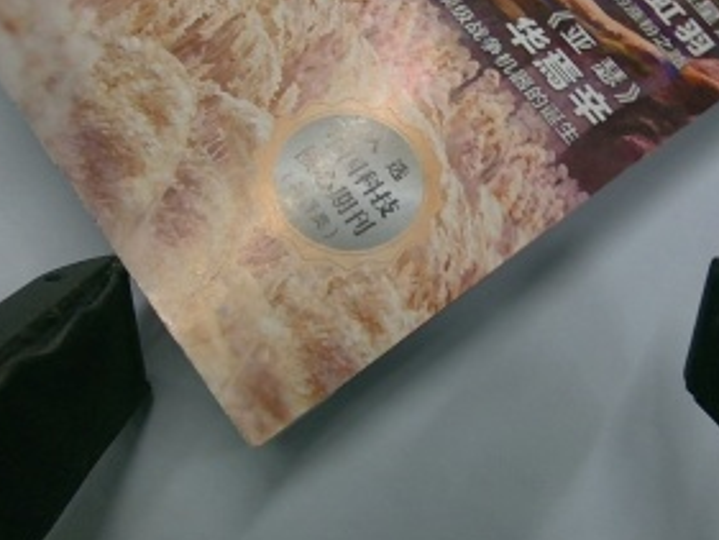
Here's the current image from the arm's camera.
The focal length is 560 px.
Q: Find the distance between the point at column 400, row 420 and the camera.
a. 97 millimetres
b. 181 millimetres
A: a
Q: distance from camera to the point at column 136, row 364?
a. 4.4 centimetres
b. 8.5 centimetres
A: b
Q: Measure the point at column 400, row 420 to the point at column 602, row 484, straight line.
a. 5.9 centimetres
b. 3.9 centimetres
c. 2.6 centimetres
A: b
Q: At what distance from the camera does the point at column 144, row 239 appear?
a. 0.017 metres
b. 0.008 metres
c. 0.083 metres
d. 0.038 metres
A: c
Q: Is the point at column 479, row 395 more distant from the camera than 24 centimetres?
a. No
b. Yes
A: a
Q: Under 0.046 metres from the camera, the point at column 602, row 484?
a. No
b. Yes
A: a
